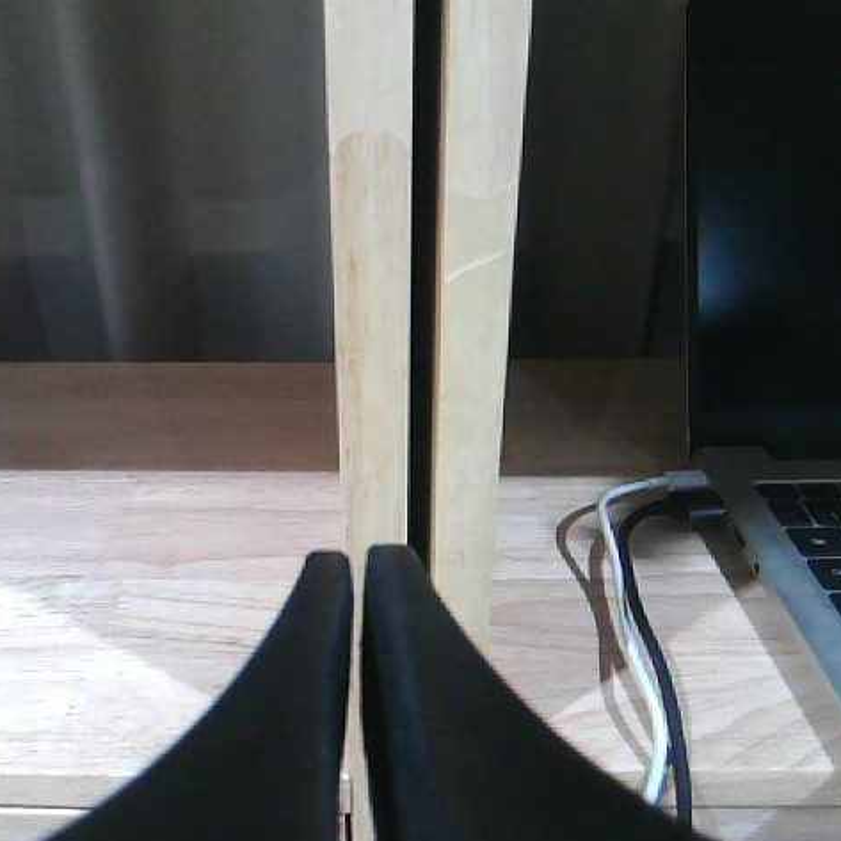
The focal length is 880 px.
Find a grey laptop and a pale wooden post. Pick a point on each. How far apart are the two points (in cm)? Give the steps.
Grey laptop: at (815, 96), depth ≈ 40.4 cm
Pale wooden post: at (488, 31), depth ≈ 18.1 cm
Gap across the image ≈ 19.1 cm
Depth gap = 40.4 - 18.1 = 22.3 cm
Straight-line distance = √(gap across the image² + depth gap²) = √(19.1² + 22.3²) = 29.4 cm
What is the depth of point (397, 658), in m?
0.089
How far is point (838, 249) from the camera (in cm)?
41.3
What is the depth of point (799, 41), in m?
0.401
